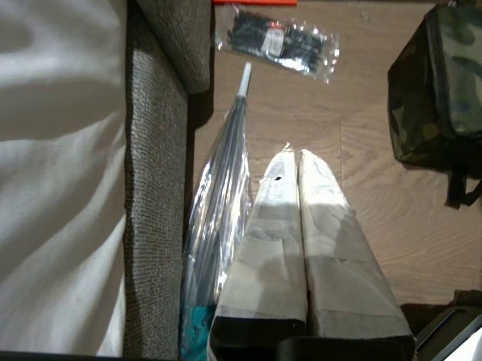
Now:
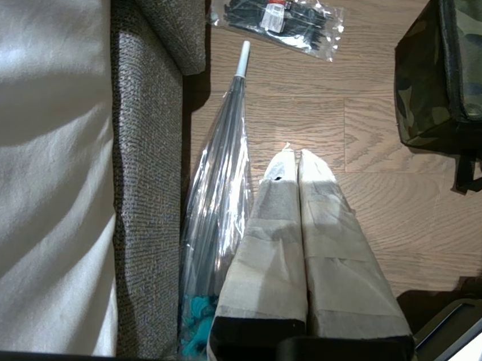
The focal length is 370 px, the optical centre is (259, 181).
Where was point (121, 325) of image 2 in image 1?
[128, 321]
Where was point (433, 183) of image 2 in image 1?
[427, 198]
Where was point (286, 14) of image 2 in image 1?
[286, 39]
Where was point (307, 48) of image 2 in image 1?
[305, 70]
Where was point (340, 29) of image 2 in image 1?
[336, 52]
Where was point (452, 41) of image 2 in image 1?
[439, 62]
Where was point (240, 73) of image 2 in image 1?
[241, 93]
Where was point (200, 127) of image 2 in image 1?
[203, 144]
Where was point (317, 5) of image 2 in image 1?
[314, 31]
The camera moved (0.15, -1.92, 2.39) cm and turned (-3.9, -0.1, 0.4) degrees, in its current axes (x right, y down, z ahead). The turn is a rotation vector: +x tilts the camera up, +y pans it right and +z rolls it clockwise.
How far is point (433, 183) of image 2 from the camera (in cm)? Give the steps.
In image 1: (427, 198)
Lens distortion: small
Without the rotation = (427, 198) rotated by (3.9, 0.1, -0.4) degrees = (428, 172)
Parallax in y = 172 - 183 = -11 px
Pixels from centre = 172 - 181 = -9 px
Depth = (focal length × move down - pixels from centre × move ahead) / parallax = (370 × (-1.92) - (-9) × 2.39) / (-11) = (-710.4 - (-21.51)) / (-11) = -688.89 / (-11) = 62.6 cm
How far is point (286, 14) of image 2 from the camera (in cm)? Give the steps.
In image 1: (286, 39)
Lens distortion: small
Without the rotation = (286, 39) rotated by (3.9, 0.1, -0.4) degrees = (286, 9)
Parallax in y = 9 - 14 = -5 px, too small to triangulate
Depth ≈ 66.6 cm
